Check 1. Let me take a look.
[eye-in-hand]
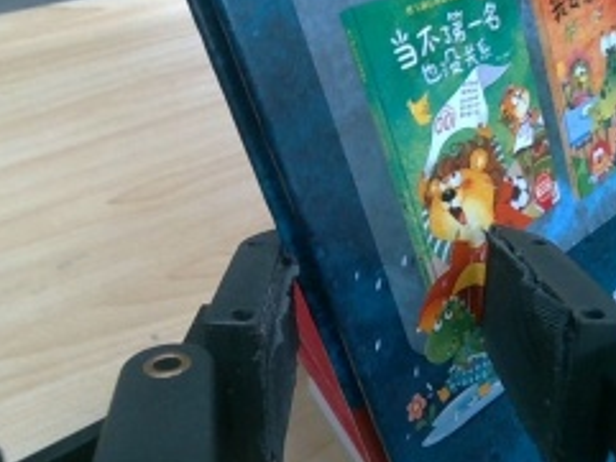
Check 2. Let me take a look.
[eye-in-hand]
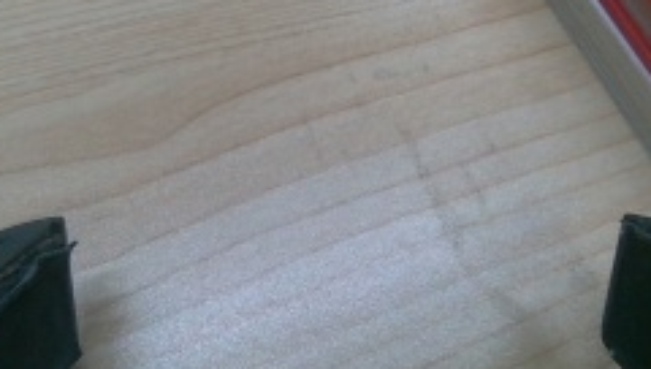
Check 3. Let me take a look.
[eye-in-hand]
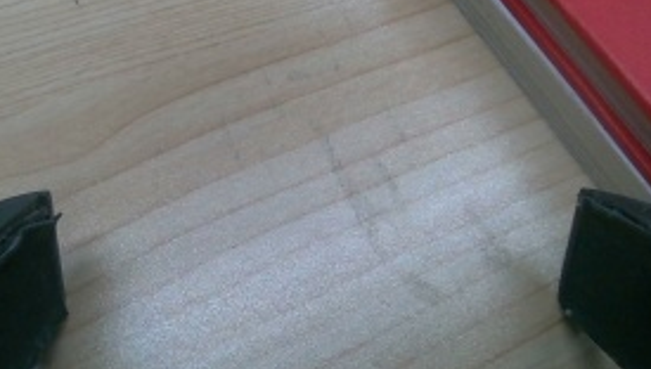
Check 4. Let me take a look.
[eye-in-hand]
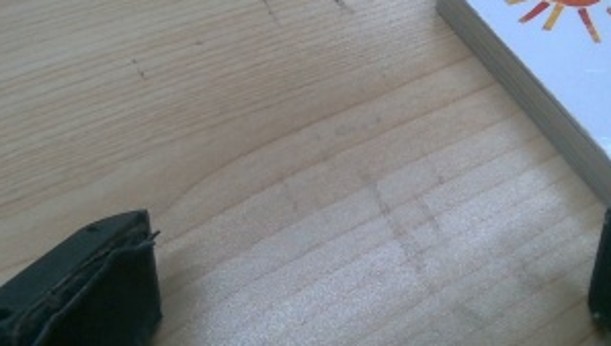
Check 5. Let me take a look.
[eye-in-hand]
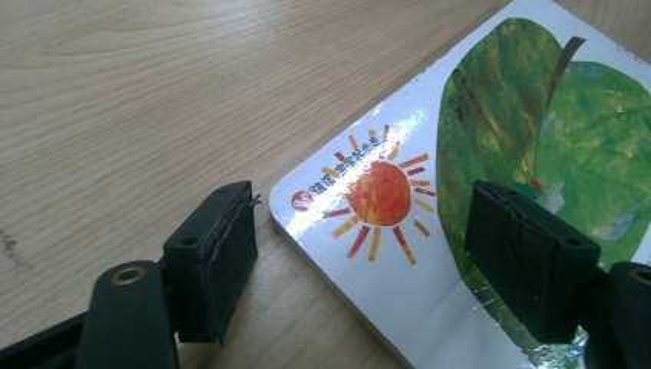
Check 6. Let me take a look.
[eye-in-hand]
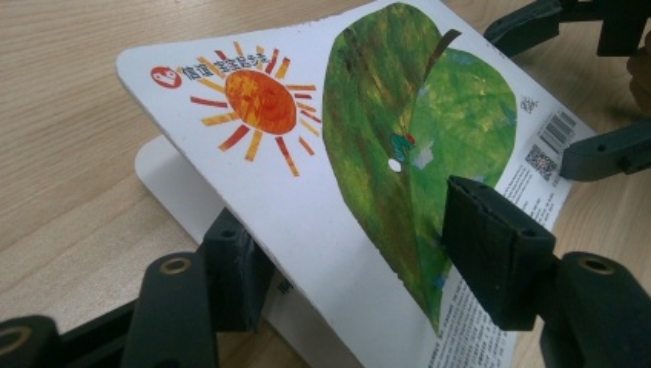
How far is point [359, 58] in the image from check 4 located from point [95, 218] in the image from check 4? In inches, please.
3.3 in.
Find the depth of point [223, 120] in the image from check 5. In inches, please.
5.0 in.
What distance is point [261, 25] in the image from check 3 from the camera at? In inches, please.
5.0 in.
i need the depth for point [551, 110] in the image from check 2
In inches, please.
5.2 in.
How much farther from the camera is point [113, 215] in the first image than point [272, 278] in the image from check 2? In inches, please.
6.9 in.
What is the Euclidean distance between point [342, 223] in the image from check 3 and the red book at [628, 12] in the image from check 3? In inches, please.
2.7 in.
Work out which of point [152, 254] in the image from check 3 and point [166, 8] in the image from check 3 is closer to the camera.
Point [152, 254] in the image from check 3.
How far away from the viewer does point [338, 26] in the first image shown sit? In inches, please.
3.2 in.
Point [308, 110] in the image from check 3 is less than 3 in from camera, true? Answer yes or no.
No.
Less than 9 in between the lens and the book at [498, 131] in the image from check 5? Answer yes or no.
Yes.
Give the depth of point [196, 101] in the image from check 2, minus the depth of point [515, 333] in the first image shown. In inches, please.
1.6 in.
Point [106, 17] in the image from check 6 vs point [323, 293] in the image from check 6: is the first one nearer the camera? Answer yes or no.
No.
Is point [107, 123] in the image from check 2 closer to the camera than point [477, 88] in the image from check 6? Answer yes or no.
Yes.
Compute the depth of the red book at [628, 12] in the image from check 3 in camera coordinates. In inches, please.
4.2 in.
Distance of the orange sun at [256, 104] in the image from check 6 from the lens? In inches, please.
3.6 in.
